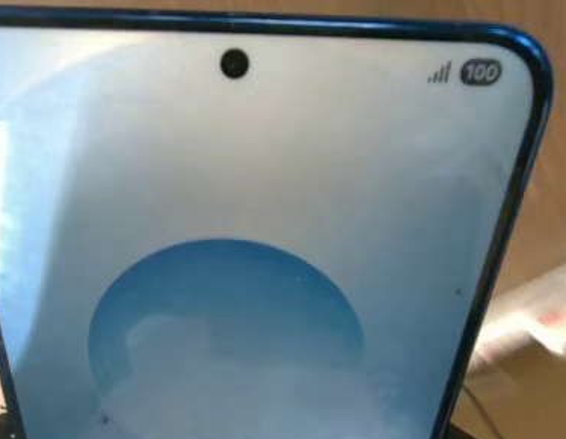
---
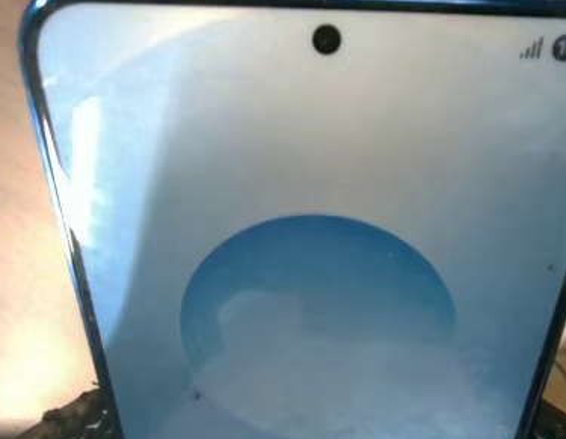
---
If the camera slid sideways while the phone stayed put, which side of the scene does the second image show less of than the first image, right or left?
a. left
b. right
b

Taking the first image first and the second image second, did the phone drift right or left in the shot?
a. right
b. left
a

